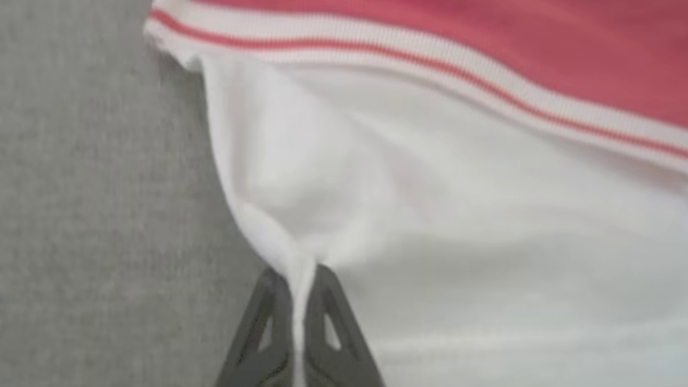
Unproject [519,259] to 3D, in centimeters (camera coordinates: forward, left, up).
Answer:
(11.9, -3.8, -1.5)

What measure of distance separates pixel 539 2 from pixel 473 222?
87 millimetres

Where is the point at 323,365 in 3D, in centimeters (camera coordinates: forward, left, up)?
(7.8, 0.3, -2.6)

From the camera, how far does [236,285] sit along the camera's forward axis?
11.2 cm

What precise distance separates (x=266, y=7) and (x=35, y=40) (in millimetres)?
61

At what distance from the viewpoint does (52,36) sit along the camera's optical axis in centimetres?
13.7

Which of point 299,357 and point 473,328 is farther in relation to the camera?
point 473,328

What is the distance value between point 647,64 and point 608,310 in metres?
0.085

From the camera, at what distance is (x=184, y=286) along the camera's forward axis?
4.33 inches

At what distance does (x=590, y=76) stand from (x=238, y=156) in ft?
0.342

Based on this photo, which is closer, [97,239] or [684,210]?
[97,239]

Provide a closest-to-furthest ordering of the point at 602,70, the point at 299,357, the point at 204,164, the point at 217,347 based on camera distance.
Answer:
the point at 299,357 → the point at 217,347 → the point at 204,164 → the point at 602,70

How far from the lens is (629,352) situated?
4.57 inches

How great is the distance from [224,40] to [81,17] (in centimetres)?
4.1

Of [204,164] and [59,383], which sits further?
[204,164]

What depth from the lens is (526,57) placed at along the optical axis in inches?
6.15

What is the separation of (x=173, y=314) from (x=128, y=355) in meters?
0.012

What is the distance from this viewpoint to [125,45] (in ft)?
0.461

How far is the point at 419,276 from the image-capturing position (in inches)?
4.39

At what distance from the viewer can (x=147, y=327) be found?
10.4cm

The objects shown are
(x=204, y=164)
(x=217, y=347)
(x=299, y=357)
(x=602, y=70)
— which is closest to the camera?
(x=299, y=357)

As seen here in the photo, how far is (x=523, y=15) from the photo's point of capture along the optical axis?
0.162 meters

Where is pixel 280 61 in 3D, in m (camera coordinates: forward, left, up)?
(0.139, 0.016, 0.034)
